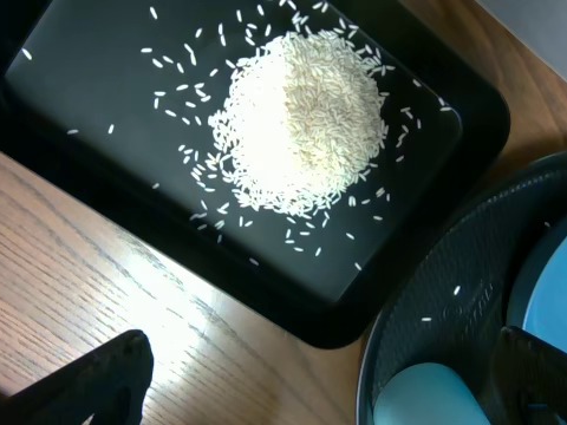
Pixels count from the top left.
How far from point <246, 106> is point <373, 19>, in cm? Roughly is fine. 10
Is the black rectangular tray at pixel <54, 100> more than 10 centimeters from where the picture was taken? Yes.
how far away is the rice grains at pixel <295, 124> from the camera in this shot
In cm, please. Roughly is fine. 24
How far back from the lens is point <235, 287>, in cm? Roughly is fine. 24
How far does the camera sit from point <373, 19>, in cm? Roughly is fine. 23
